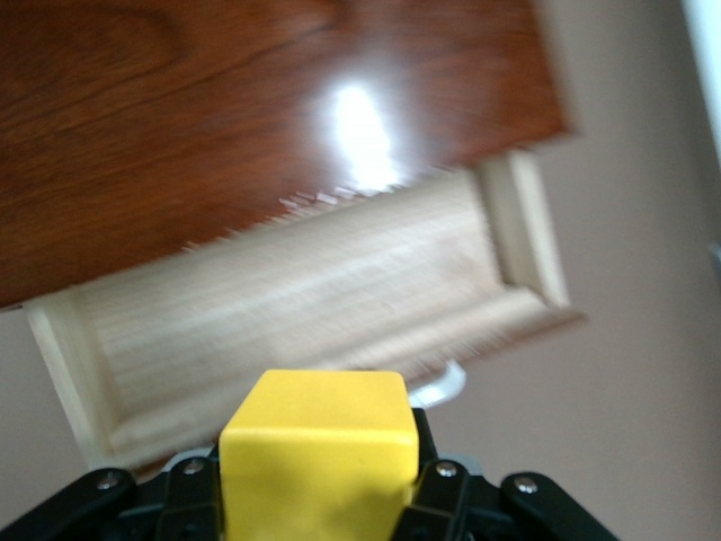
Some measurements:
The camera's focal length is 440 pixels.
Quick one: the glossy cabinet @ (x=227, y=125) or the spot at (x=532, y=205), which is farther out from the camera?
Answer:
the spot at (x=532, y=205)
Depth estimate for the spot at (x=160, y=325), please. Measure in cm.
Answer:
approximately 30.0cm
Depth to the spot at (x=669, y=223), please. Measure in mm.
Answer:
approximately 517mm
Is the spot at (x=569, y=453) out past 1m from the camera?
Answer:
no
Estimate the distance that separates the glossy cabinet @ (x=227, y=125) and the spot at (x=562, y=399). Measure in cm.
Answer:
approximately 47.1cm
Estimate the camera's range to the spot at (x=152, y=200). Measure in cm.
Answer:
approximately 21.6cm
